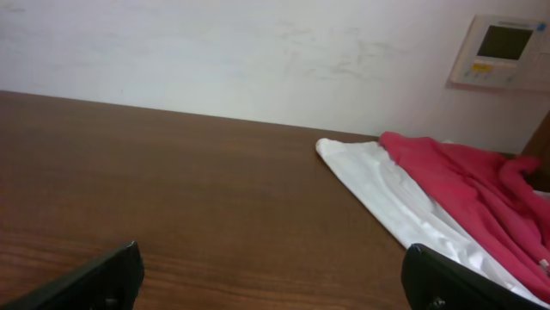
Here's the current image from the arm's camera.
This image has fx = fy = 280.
In the photo, the white garment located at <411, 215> is found to the right of the gripper.
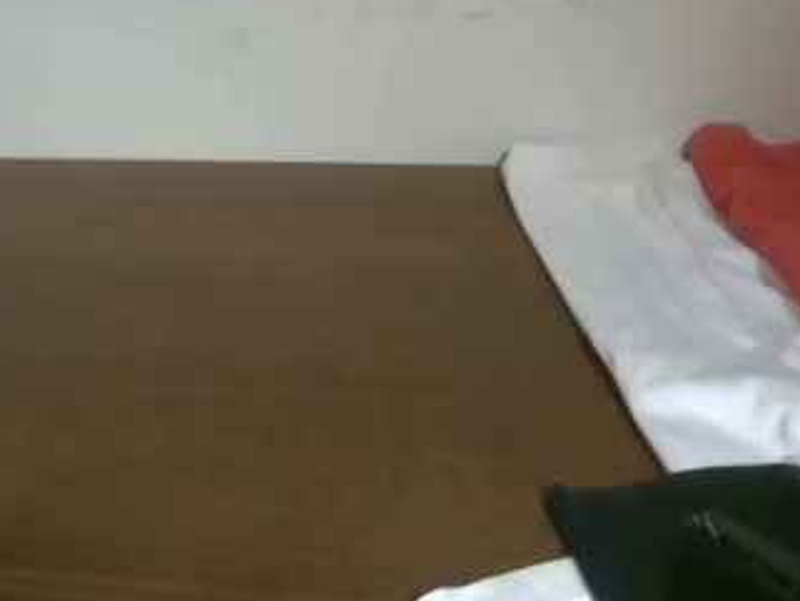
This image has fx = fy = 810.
In the photo, the white garment located at <738, 395> is found to the right of the gripper.
